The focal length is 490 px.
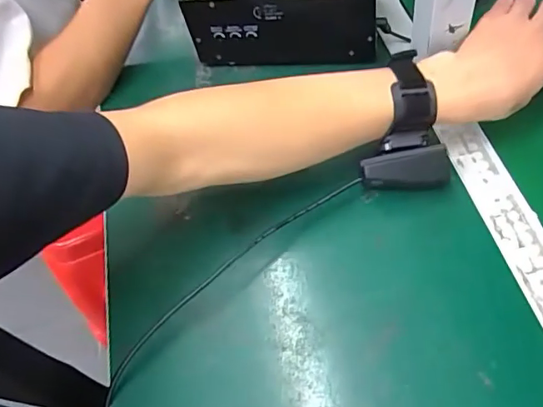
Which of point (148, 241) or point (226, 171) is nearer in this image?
point (226, 171)

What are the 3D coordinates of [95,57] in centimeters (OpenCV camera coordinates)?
(-17.5, -15.0, 53.4)

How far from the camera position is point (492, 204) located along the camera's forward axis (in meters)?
0.385

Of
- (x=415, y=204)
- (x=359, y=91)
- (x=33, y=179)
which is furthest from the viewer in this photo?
(x=415, y=204)

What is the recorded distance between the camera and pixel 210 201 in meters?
0.430

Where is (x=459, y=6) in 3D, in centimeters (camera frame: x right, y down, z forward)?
(15.3, -16.0, 38.2)

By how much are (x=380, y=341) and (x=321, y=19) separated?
0.293 m

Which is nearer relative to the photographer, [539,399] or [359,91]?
[539,399]

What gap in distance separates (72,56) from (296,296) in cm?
33.3

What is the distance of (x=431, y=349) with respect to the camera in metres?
0.336

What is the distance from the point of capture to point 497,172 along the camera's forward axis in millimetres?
402

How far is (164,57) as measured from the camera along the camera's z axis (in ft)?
1.770

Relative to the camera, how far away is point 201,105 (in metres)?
0.349

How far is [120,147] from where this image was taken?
12.42 inches

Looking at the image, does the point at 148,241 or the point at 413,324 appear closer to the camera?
the point at 413,324

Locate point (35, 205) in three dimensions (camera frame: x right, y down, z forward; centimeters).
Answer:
(-12.2, 0.1, 28.3)

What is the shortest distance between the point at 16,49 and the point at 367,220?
0.349m

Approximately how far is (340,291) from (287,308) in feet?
0.134

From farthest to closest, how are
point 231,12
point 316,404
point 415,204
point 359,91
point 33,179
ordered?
point 231,12
point 415,204
point 359,91
point 316,404
point 33,179

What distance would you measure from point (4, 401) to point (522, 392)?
30.6 cm

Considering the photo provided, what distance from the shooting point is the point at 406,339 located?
34.2cm

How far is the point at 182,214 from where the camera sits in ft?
1.388

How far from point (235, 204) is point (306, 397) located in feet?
0.554
